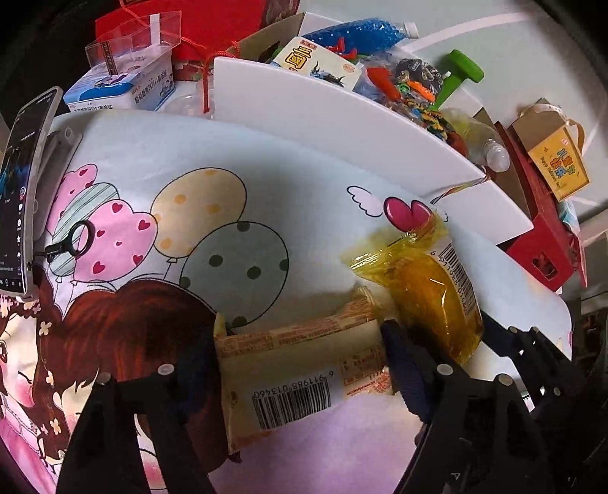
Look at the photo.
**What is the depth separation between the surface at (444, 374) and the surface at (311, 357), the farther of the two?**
About 2.3 cm

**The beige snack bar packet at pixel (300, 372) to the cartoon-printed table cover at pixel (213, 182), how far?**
About 12.1 cm

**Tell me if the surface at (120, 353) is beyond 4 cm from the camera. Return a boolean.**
True

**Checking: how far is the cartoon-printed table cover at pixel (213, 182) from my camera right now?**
About 13.6 cm

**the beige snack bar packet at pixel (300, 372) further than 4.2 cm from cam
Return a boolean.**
True

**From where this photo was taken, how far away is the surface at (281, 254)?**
About 13.4 cm

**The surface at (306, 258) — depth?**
About 13.8 cm

